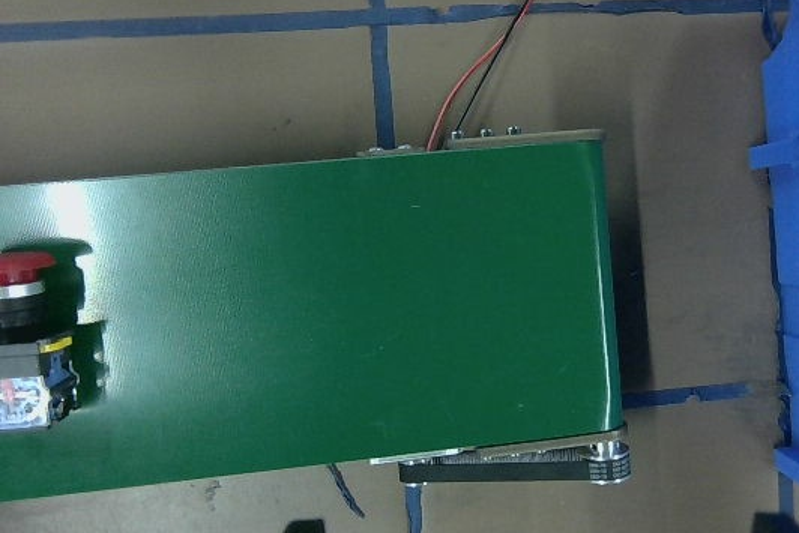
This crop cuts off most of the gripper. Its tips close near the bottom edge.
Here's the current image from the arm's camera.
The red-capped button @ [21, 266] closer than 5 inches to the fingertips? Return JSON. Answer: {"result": false}
